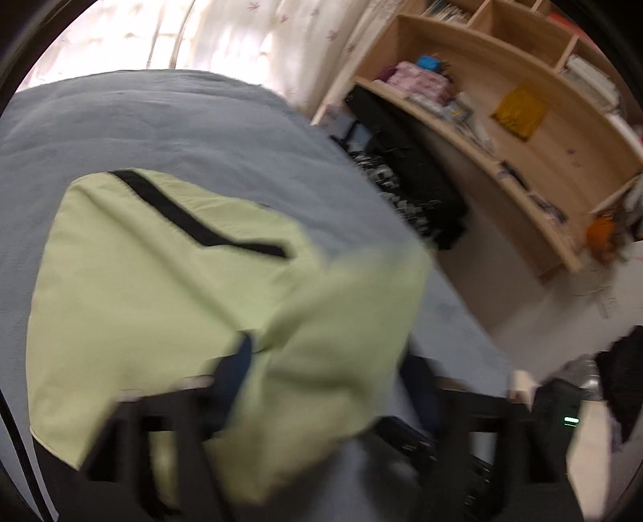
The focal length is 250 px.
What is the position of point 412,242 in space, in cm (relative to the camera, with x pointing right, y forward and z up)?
(18.5, 47.2, 6.1)

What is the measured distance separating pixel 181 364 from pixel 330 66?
123.1cm

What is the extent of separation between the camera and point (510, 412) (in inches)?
2.09

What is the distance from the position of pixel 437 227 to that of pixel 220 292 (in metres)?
0.818

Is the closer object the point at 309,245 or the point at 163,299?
the point at 163,299

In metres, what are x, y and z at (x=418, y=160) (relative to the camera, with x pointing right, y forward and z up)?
(0.340, 0.753, 0.390)

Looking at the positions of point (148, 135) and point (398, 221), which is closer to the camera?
point (148, 135)

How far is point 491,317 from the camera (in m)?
0.807

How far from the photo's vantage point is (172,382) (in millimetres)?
122

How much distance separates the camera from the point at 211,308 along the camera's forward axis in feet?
0.575

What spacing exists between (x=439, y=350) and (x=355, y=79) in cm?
111.4

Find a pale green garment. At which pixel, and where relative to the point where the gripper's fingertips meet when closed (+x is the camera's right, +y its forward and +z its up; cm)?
(141, 281), offset (-13.8, 2.4, 2.8)

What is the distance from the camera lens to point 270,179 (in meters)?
0.365

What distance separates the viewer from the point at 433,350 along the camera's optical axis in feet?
0.937

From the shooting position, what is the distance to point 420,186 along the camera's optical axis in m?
0.775

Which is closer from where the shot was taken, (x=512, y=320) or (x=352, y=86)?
(x=512, y=320)

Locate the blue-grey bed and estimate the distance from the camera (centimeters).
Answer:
[161,121], 33.2 centimeters

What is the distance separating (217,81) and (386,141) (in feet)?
2.180

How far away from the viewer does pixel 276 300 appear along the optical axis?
8.26 inches
